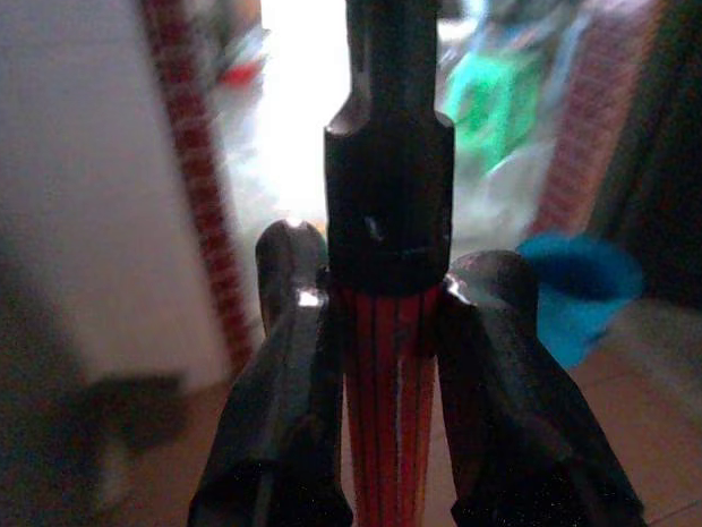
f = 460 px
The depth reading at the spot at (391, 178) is 7.0 cm.
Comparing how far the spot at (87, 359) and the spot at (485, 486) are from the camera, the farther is the spot at (87, 359).
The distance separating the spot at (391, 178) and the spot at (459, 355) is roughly 3.1 cm.
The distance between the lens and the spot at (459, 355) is 7.7 cm.
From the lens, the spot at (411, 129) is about 6.8 cm away.
